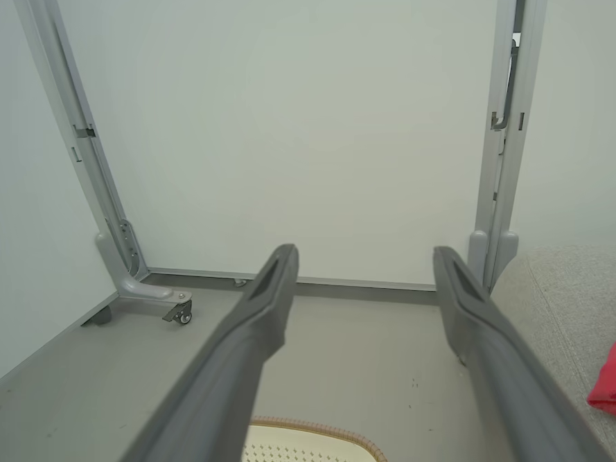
extra depth of point [25, 138] over the seat at pixel [575, 291]: 15.3 in
camera-nearest of point [544, 145] and point [238, 328]: Point [238, 328]
closer: point [402, 45] or point [28, 57]: Point [402, 45]
est. distance point [238, 328] to the seat at pixel [575, 291]: 17.1 in
